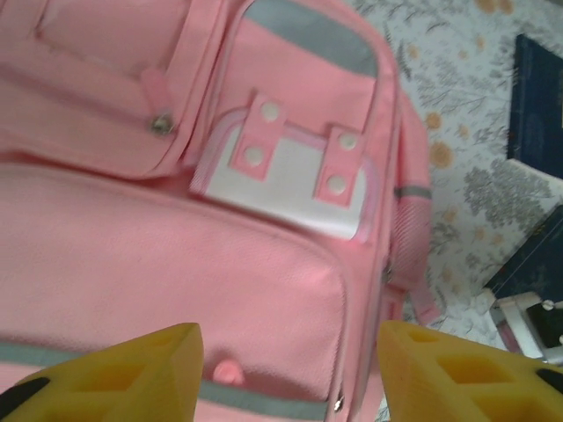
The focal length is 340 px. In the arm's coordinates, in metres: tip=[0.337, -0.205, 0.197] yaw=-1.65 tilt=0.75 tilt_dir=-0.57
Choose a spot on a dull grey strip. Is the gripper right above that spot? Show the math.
Dull grey strip: at (303, 26)
Going straight down, the gripper lands at: (213, 307)
Gap right in the picture: about 0.062 m
Gap up in the picture: about 0.195 m
Picture right, in the arm's axes = (cos(yaw), sin(yaw)) = (cos(-1.65), sin(-1.65)) = (-0.079, -0.997)
Picture up, in the arm's axes = (-sin(yaw), cos(yaw)) = (0.997, -0.079)
Move = gap right * picture right + gap up * picture up = 0.062 * (-0.079, -0.997) + 0.195 * (0.997, -0.079) = (0.190, -0.077) m
New position = tip + move = (0.337, -0.205) + (0.190, -0.077) = (0.527, -0.282) m
Length of the move = sqrt(0.190^2 + (-0.077)^2) = 0.205 m
Lined up (within 0.02 m)? 0.205 >= 0.02, so no
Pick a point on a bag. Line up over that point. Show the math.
Bag: at (214, 166)
Going straight down, the gripper lands at: (213, 307)
Gap right in the picture: about 0.001 m
Gap up in the picture: about 0.086 m
Picture right, in the arm's axes = (cos(yaw), sin(yaw)) = (cos(-1.65), sin(-1.65)) = (-0.079, -0.997)
Picture up, in the arm's axes = (-sin(yaw), cos(yaw)) = (0.997, -0.079)
Move = gap right * picture right + gap up * picture up = 0.001 * (-0.079, -0.997) + 0.086 * (0.997, -0.079) = (0.086, -0.008) m
New position = tip + move = (0.337, -0.205) + (0.086, -0.008) = (0.423, -0.213) m
Length of the move = sqrt(0.086^2 + (-0.008)^2) = 0.086 m
Lined up before moving (within 0.02 m)? 0.086 >= 0.02, so no
